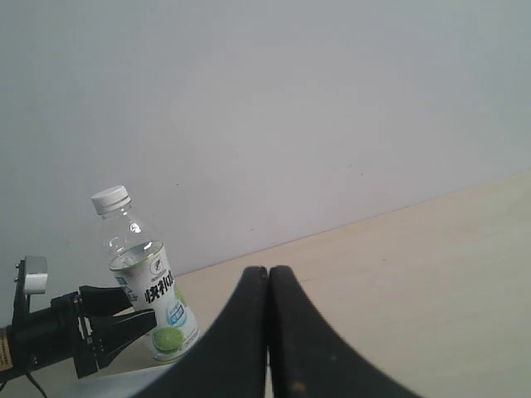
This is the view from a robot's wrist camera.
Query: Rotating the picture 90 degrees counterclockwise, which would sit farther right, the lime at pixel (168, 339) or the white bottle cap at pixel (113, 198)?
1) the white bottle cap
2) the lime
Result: 2)
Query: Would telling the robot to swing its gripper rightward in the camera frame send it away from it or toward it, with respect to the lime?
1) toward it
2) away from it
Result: 2)
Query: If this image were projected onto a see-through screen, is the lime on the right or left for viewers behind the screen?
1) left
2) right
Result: 2)
